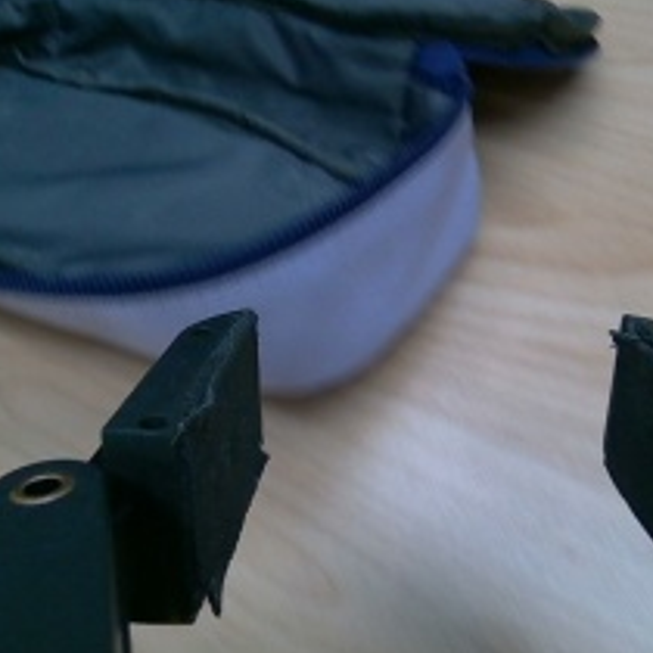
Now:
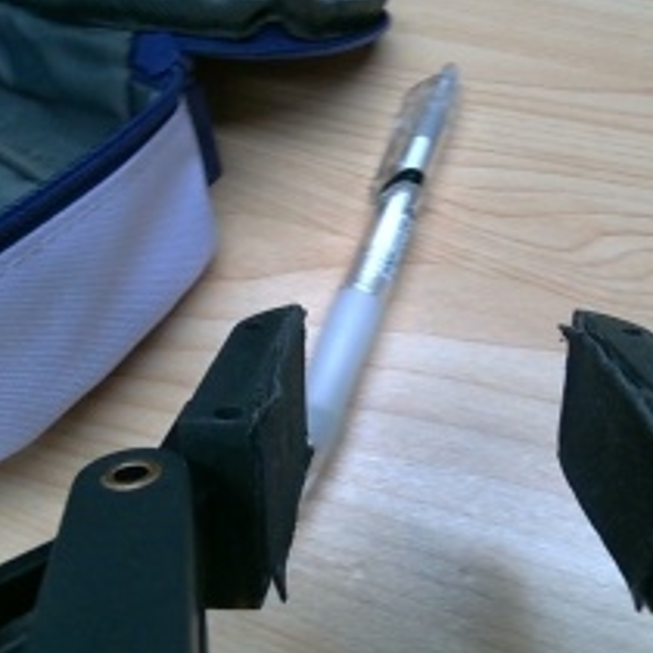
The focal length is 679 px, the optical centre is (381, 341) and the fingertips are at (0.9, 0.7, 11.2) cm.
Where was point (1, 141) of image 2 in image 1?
[290, 131]
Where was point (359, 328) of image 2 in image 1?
out of view
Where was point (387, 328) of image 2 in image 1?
out of view
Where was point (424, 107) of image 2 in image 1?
out of view
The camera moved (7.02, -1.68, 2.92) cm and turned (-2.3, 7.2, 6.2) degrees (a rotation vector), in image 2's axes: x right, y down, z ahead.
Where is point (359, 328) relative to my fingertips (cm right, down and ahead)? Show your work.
In image 1: out of view, so can't triangulate
Estimated depth ≈ 14.9 cm
Right of the camera = (x − centre x) × depth ÷ focal length = (359 − 381) × 14.9 ÷ 679 = -0.5 cm
Down from the camera = (y − centre y) × depth ÷ focal length = (328 − 341) × 14.9 ÷ 679 = -0.3 cm
From the fingertips = (right, down, depth) − fingertips = (-0.5, -0.3, 14.9) − (0.9, 0.7, 11.2) = (-1.4, -1.0, 3.7) cm
Between the fingers? no
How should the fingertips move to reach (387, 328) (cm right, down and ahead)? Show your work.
In image 1: out of view, so can't triangulate
Estimated depth ≈ 15.9 cm
Right of the camera = (x − centre x) × depth ÷ focal length = (387 − 381) × 15.9 ÷ 679 = 0.1 cm
Down from the camera = (y − centre y) × depth ÷ focal length = (328 − 341) × 15.9 ÷ 679 = -0.3 cm
From the fingertips = (right, down, depth) − fingertips = (0.1, -0.3, 15.9) − (0.9, 0.7, 11.2) = (-0.8, -1.0, 4.7) cm
Between the fingers? no
